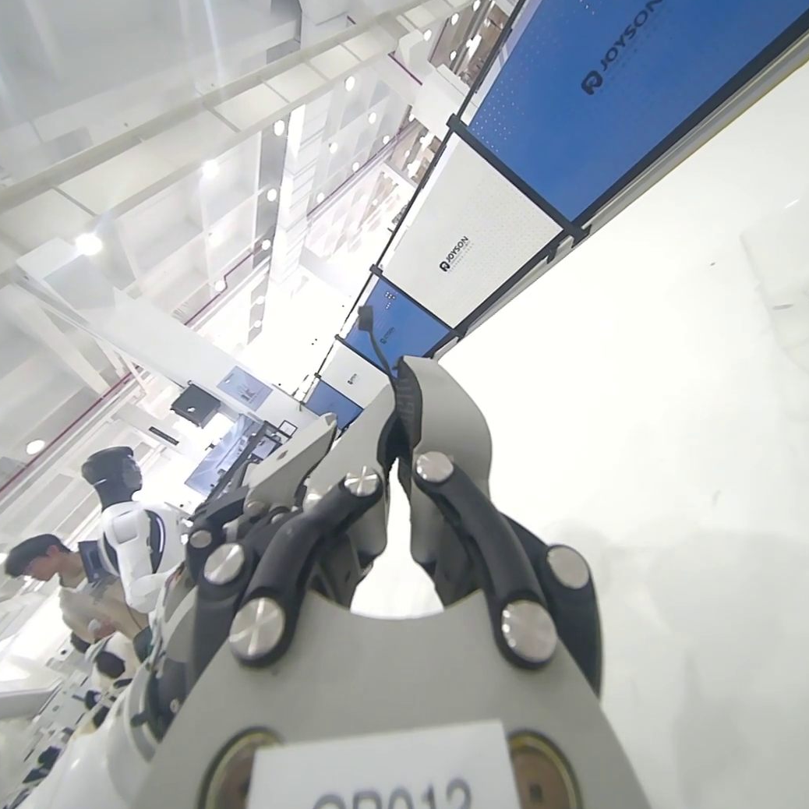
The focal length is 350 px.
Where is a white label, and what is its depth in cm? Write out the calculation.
Location: (453, 771)
Edges: (252, 770), (511, 770)
Apparent span = 511 - 252 = 259 px
True span: about 3.3 cm
Depth = focal length * true span / apparent span = 350 * 3.3 / 259 = 4.5 cm
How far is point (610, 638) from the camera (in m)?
0.153
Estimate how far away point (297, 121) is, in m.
4.307
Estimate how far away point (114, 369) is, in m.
4.446
